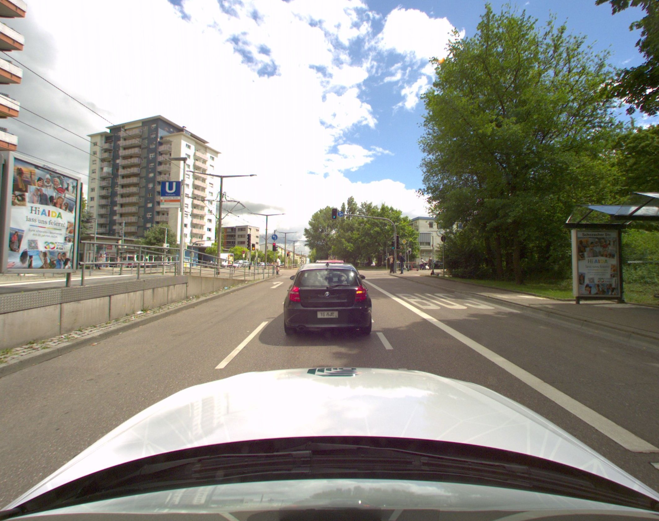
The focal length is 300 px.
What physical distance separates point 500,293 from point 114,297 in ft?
39.6

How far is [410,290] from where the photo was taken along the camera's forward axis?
45.7 ft

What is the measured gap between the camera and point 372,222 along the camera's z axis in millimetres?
57177

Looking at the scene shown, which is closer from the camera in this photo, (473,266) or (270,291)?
(270,291)

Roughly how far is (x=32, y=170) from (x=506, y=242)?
69.6 ft

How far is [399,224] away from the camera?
188 ft

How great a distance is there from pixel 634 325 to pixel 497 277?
1405 centimetres

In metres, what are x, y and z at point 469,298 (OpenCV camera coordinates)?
(5.23, 1.37, 11.30)

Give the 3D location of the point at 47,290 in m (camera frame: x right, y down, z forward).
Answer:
(-5.05, 0.52, 5.36)

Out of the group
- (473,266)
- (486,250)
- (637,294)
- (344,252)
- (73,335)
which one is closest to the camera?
(73,335)

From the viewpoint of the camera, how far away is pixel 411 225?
66.5 m

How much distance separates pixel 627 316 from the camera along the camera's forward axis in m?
6.77

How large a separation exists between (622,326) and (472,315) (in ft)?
9.03

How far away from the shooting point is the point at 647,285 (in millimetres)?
11719

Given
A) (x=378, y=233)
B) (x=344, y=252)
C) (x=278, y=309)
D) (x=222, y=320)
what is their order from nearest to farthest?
(x=222, y=320) < (x=278, y=309) < (x=378, y=233) < (x=344, y=252)

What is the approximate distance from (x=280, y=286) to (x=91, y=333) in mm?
11273

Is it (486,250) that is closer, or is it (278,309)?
(278,309)

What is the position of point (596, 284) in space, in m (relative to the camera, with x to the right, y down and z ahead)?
(8.01, 0.70, 9.06)

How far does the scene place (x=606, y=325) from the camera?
6054 mm

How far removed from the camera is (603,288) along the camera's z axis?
9.05 metres

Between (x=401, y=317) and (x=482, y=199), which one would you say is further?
(x=482, y=199)

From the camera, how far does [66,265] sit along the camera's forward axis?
5629 mm

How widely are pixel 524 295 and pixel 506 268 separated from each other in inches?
453
